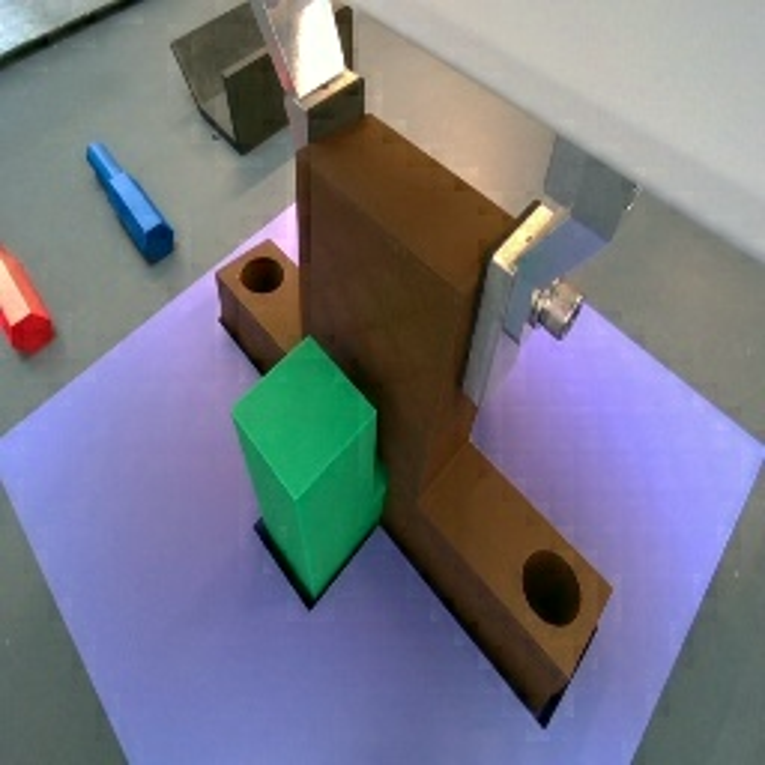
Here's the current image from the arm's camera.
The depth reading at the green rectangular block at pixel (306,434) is 0.13m.
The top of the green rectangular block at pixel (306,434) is 0.11m above the table.
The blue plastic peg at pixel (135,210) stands 0.02m high.
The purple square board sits 0.18m from the camera.
